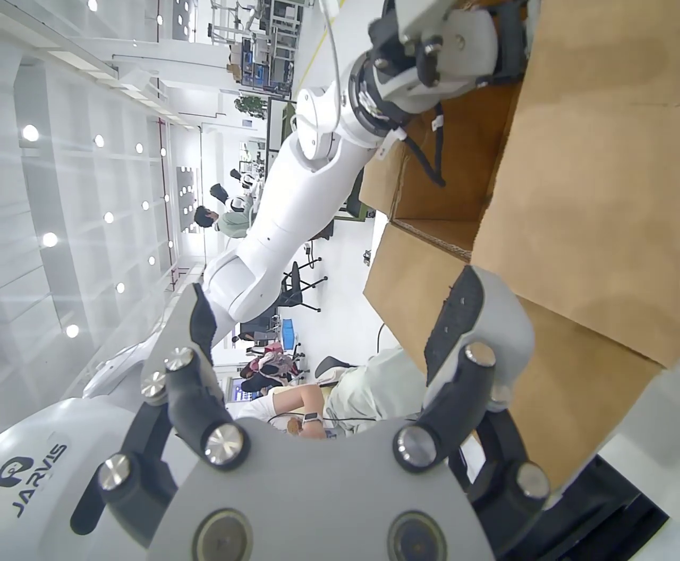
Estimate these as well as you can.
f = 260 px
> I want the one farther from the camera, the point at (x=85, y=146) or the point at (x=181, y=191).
I'd go with the point at (x=181, y=191).
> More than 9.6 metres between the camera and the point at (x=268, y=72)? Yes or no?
no
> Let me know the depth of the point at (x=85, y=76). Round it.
3.8 metres.
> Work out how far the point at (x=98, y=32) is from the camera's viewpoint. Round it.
3.7 metres or so.
